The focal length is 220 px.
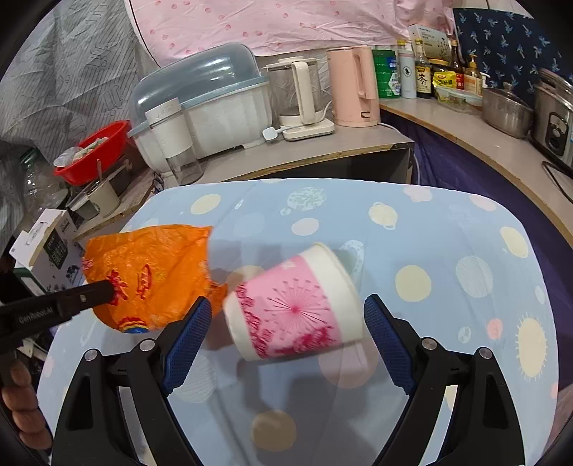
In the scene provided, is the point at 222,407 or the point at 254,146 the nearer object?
the point at 222,407

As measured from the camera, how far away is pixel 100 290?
0.12 metres

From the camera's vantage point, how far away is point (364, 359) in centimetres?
14.0

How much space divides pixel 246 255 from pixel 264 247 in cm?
2.1

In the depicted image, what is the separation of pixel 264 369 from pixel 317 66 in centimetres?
65.0

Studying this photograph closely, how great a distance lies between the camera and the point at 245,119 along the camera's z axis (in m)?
0.48

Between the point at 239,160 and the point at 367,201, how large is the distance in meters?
0.36

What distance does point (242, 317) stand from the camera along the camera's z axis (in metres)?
0.13

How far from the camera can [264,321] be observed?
13.2 cm

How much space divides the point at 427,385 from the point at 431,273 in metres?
0.15

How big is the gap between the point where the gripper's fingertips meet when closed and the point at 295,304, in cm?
0.5

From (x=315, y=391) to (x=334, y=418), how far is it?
0.086ft

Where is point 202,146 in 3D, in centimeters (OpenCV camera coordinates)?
(-22.0, -24.1, 50.2)

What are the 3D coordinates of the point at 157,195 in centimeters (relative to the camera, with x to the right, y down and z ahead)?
(-27.4, -9.5, 40.2)

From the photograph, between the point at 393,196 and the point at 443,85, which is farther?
the point at 443,85

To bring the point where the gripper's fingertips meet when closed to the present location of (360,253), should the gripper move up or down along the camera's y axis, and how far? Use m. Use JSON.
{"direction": "up", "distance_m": 0.025}

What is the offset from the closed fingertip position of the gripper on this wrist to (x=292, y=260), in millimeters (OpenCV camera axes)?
(2, -23, 26)

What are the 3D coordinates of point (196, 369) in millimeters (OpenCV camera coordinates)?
(-77, 108, 153)

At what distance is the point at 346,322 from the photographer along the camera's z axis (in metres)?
0.13

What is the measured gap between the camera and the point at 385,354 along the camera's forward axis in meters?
0.08

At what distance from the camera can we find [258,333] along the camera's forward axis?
0.426ft

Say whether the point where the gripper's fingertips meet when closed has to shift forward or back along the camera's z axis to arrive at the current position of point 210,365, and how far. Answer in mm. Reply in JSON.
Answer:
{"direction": "forward", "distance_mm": 26}

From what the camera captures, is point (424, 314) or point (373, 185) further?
point (373, 185)

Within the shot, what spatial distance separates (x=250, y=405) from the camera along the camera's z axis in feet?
0.43

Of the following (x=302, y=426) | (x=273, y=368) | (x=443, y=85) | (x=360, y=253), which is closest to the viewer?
(x=302, y=426)

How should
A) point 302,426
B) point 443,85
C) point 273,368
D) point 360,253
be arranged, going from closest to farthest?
point 302,426
point 273,368
point 360,253
point 443,85

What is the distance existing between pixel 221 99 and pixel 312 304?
1.637 feet
